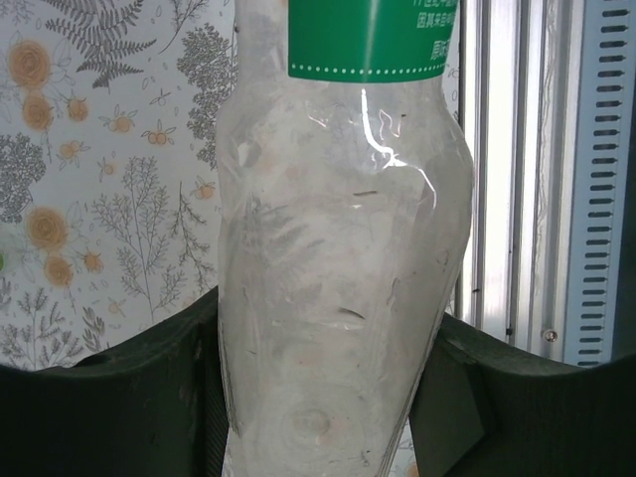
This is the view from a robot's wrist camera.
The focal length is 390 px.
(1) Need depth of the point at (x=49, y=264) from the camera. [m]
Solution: 0.374 metres.
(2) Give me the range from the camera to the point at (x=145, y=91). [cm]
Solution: 33.8 centimetres.
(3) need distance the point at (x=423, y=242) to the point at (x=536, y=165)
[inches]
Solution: 11.9 inches.
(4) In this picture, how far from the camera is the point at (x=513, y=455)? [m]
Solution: 0.060 metres.
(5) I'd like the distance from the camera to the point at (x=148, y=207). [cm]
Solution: 35.5 centimetres.
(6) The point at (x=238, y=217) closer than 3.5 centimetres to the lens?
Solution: No.
